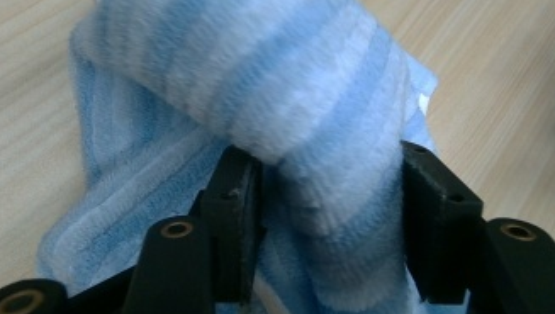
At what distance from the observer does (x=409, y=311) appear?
93 millimetres

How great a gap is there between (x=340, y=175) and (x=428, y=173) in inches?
0.78

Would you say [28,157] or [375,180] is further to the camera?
[28,157]

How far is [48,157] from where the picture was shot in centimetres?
14.2

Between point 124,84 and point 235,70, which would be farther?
point 124,84

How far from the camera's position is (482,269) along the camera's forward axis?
66 mm

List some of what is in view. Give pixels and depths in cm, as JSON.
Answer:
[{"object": "towel", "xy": [297, 102], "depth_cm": 8.1}]

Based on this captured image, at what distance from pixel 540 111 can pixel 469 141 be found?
0.07 metres

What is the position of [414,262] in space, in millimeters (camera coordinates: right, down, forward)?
(32, 24, 85)

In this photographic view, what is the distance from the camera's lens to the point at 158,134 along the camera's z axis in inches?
5.31

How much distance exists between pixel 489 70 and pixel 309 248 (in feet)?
0.63

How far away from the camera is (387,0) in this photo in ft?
0.68

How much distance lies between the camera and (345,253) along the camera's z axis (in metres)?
0.09

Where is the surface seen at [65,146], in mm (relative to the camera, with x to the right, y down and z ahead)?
(-82, -4, 144)

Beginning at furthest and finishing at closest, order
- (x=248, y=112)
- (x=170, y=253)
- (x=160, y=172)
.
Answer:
(x=160, y=172) → (x=248, y=112) → (x=170, y=253)

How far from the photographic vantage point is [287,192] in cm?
8.8

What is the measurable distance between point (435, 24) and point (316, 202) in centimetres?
18.0

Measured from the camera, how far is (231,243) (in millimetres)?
74
